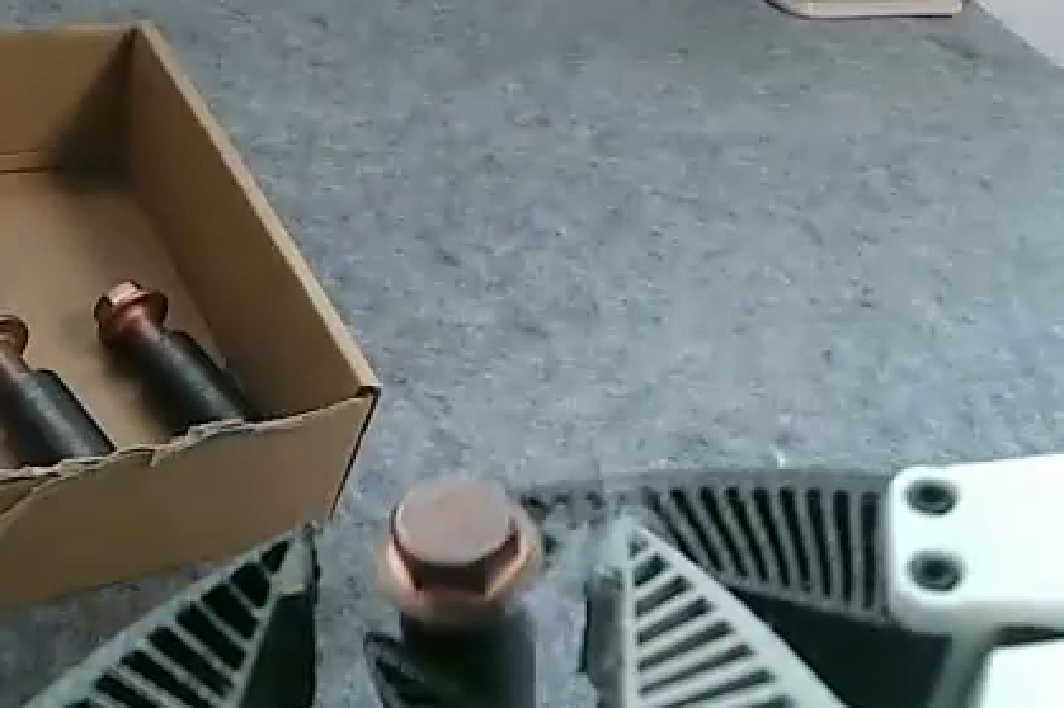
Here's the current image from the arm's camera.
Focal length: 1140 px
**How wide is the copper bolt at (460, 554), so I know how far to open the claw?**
Width-wise, the copper bolt at (460, 554) comes in at 2.0 centimetres.

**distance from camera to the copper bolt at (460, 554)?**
In this image, the depth of the copper bolt at (460, 554) is roughly 13.7 centimetres.

